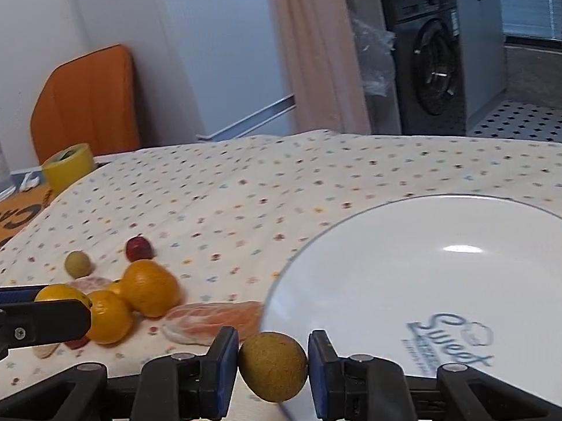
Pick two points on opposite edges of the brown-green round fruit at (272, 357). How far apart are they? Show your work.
Physical size ≈ 2.1 cm
Edge pixels: (272, 332), (272, 402)
Size in the image = 402 - 332 = 70 px
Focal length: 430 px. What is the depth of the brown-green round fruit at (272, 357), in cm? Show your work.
Distance from the camera = focal length × physical size / size in the image = 430 × 2.1 / 70 = 12.9 cm
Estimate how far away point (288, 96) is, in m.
1.240
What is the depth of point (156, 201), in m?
0.472
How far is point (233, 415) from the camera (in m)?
0.221
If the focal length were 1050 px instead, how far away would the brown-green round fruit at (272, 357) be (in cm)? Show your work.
Distance from the camera = focal length × physical size / size in the image = 1050 × 2.1 / 70 = 31.5 cm
